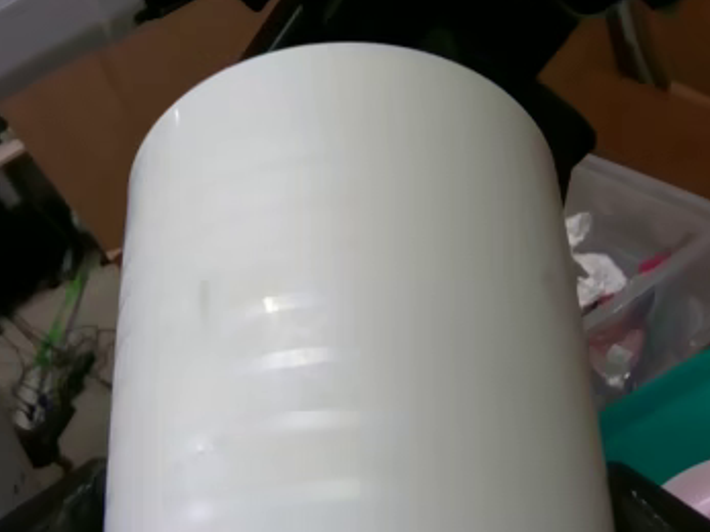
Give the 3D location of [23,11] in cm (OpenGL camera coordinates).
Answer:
(-11.7, 9.0, -23.1)

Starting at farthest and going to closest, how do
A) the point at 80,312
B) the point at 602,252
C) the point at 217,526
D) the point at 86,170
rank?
the point at 80,312
the point at 86,170
the point at 602,252
the point at 217,526

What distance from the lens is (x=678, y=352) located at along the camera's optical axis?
52.1cm

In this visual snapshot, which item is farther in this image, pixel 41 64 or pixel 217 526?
pixel 41 64

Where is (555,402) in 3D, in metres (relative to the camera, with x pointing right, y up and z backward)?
(0.023, -0.015, -0.076)

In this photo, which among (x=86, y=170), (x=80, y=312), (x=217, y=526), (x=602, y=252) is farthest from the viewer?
(x=80, y=312)

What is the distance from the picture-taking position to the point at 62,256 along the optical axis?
3.185 metres

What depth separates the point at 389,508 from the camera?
2.44 inches

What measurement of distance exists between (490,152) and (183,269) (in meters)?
0.041

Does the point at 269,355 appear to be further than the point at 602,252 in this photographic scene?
No

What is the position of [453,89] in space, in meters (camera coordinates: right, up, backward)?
(0.013, 0.023, -0.087)

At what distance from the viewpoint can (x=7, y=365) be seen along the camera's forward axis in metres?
2.771

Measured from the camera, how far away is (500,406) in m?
0.070

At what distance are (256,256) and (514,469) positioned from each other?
0.117 ft

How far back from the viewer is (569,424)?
7.6 centimetres

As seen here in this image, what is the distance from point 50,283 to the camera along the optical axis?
10.645 ft

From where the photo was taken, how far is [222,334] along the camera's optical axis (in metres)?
0.073

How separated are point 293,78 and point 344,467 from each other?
0.048 m

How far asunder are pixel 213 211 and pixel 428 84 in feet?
0.104

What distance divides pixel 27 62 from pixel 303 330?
0.733 ft

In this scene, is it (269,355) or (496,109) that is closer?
(269,355)

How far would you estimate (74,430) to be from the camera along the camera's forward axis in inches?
85.99

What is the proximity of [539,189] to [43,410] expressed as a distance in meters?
2.588
